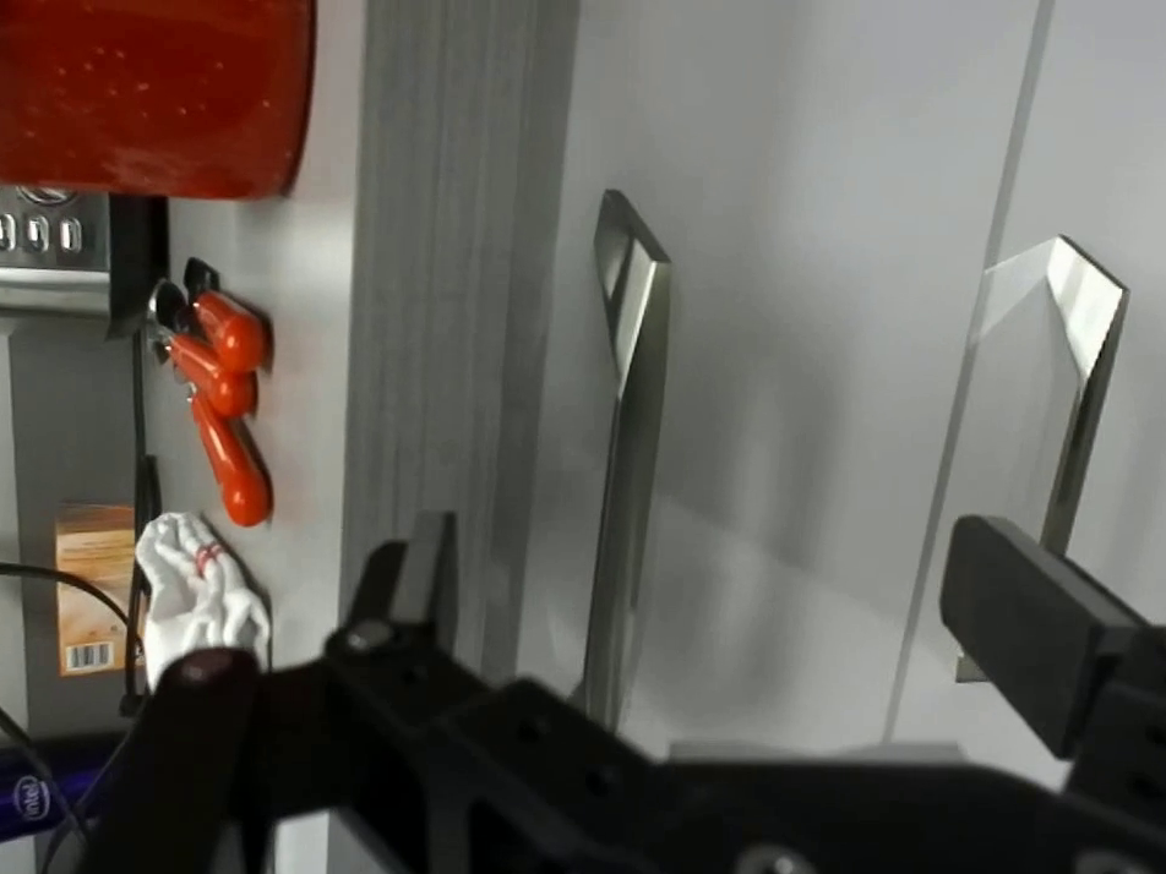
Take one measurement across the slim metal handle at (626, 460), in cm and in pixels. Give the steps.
Actual size ≈ 14.4 cm
Endpoints: (618, 719), (634, 209)
Size in pixels = √((634 − 618)² + (719 − 209)²) = 510 px
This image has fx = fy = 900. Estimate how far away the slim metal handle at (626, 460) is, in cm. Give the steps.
Depth = focal length × actual size ÷ size in pixels = 900 × 14.4 ÷ 510 = 25.4 cm
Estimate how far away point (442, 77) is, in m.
0.189
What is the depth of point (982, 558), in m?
0.150
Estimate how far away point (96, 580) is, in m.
0.785
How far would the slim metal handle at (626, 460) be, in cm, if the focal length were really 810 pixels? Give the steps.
Depth = focal length × actual size ÷ size in pixels = 810 × 14.4 ÷ 510 = 22.9 cm
